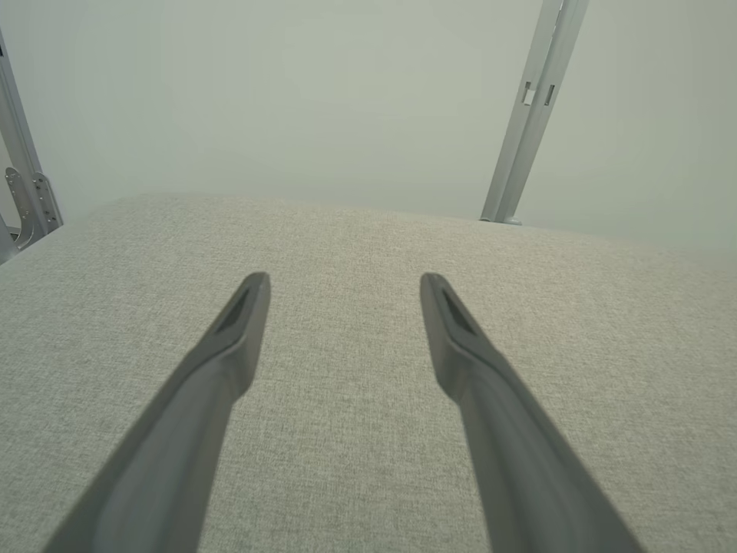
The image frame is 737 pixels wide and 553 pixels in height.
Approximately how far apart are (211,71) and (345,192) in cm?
31.1

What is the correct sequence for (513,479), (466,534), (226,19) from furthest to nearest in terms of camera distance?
(226,19)
(466,534)
(513,479)

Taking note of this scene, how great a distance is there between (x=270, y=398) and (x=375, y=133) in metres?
0.566

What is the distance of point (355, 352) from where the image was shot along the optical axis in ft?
0.793

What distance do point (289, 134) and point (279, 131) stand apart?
0.018 metres

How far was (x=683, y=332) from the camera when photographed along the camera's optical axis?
0.303m

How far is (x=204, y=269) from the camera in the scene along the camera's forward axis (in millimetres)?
292

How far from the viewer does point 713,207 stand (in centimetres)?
75.1

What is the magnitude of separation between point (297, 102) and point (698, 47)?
635 millimetres

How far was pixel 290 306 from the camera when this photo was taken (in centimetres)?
26.9

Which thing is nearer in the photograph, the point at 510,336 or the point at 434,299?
the point at 434,299

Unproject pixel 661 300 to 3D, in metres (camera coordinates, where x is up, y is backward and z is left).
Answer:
(-0.021, -0.337, -0.250)

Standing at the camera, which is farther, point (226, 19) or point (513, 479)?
point (226, 19)

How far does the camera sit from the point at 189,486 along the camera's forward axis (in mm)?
61

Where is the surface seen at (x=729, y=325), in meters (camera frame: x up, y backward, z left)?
(-0.040, -0.321, -0.296)

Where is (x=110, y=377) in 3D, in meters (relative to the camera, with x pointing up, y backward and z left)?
(-0.058, -0.202, 0.148)

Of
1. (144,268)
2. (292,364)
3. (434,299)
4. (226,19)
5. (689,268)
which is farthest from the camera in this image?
(226,19)

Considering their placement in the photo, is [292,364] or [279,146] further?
[279,146]

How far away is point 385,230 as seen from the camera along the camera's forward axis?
38.8cm

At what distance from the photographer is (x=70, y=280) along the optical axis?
0.264 meters

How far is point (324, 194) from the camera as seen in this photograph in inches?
28.49

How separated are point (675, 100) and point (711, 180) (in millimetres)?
189

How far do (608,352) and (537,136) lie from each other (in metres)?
0.513
